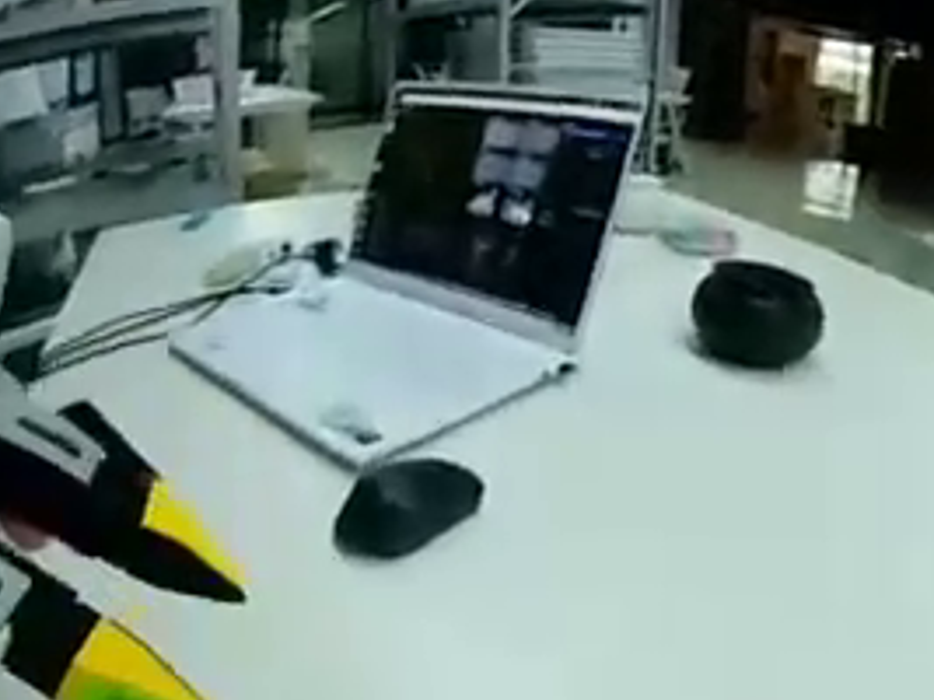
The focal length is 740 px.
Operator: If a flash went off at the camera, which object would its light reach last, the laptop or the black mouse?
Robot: the laptop
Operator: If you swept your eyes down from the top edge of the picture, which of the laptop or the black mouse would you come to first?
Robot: the laptop
